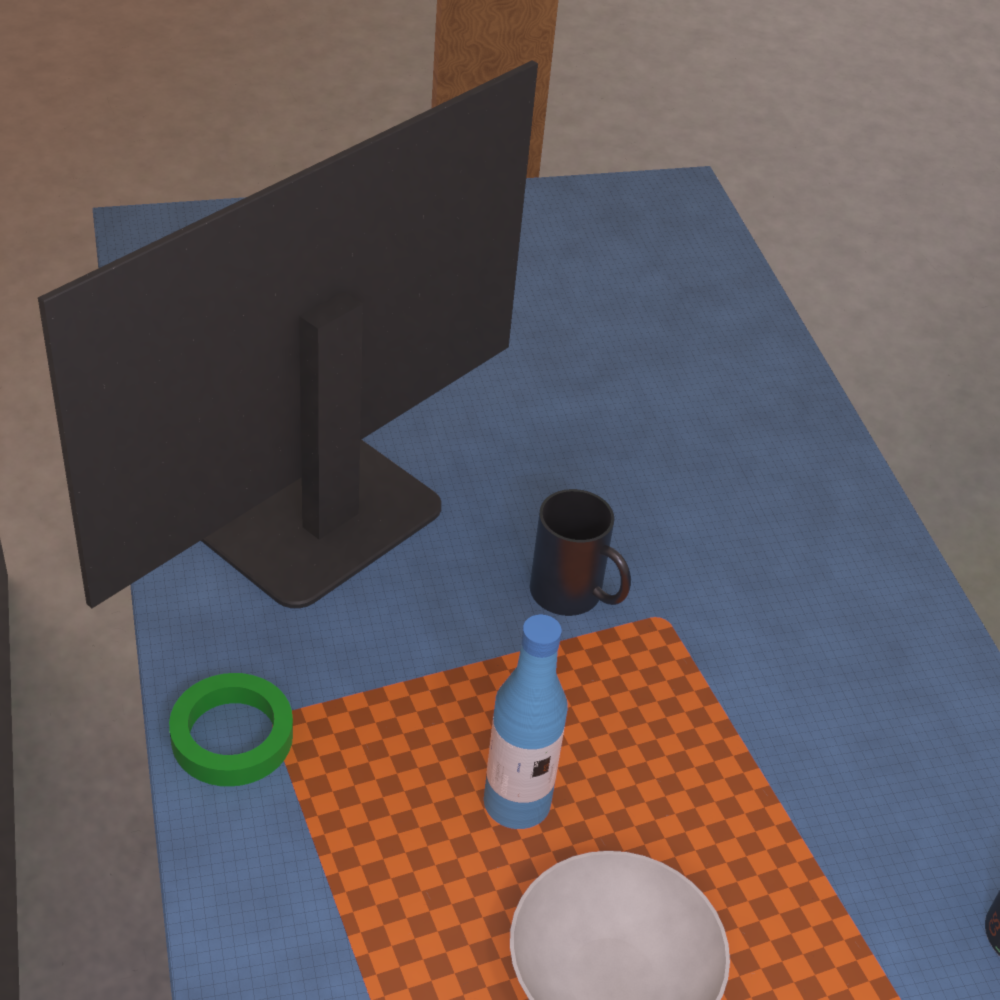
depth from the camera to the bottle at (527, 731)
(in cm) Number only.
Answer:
127
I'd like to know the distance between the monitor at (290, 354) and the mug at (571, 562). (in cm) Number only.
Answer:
33
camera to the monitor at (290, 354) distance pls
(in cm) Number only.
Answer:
143
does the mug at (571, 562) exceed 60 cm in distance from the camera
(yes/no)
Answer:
Yes.
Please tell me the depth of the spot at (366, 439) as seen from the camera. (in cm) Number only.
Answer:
171
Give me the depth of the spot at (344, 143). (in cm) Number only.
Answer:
335
